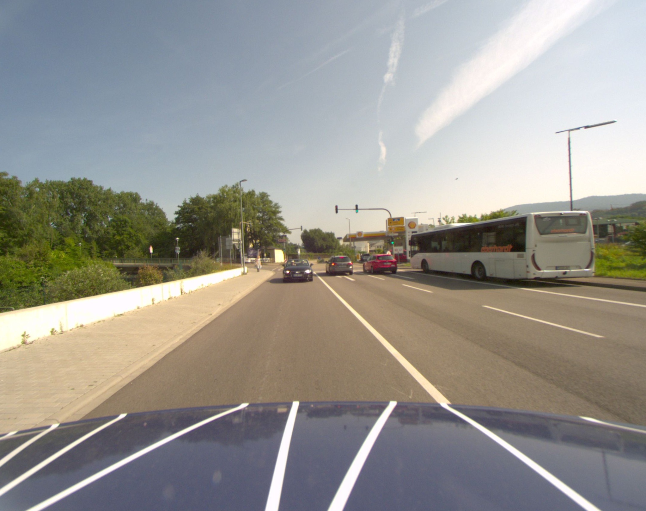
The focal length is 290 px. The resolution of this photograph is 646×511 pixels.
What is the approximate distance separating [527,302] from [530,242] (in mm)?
3480

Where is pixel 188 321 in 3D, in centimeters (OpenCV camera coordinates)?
(-358, 173, 724)

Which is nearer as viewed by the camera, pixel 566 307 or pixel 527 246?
pixel 566 307

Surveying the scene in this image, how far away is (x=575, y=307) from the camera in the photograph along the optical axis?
8.70 metres

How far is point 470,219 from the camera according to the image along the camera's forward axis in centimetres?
4111

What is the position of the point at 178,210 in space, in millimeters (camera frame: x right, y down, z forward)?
(-32321, -9857, 60920)

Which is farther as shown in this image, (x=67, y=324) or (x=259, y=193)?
(x=259, y=193)

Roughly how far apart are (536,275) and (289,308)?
31.9 feet

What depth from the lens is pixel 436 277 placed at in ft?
60.7

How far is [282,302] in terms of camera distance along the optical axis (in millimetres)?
10504

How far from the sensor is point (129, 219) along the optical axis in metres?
71.8

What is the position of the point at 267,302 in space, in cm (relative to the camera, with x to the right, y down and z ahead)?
(-213, 172, 1050)

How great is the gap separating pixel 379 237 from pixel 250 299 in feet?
186

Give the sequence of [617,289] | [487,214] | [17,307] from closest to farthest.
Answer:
[617,289] < [17,307] < [487,214]

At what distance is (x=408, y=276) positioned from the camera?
19.8 metres

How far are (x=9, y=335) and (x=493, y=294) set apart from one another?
13.8 m

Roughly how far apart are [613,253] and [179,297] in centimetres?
2779

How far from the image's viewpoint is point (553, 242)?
12015 millimetres

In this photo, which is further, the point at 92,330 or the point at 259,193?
the point at 259,193

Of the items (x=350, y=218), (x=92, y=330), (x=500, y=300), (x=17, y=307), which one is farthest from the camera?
(x=350, y=218)

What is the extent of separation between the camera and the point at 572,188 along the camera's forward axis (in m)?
24.1

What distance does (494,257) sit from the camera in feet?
46.0

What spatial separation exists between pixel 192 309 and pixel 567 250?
45.7ft
